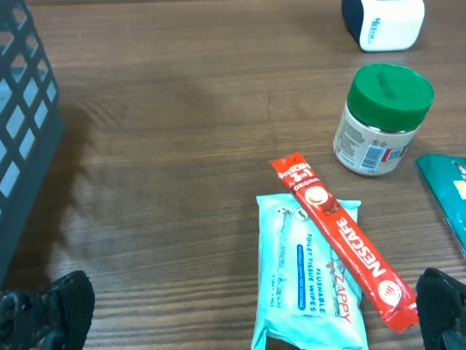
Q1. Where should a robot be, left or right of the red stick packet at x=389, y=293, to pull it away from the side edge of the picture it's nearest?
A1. left

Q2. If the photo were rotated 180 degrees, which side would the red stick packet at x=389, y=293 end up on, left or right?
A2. left

